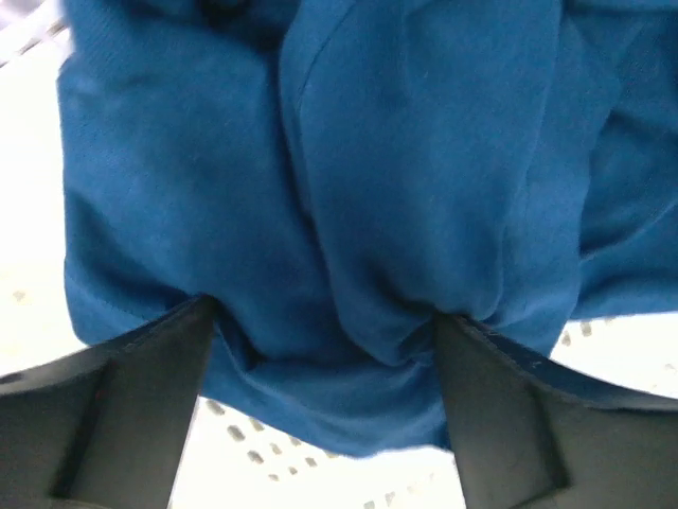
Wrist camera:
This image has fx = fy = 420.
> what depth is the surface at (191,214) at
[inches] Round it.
about 4 inches
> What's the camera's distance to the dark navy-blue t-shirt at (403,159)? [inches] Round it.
about 4 inches
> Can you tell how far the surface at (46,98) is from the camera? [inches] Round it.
about 5 inches
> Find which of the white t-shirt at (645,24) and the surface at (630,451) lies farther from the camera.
This image doesn't seem to have a white t-shirt in it.
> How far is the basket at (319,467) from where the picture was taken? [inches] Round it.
about 7 inches
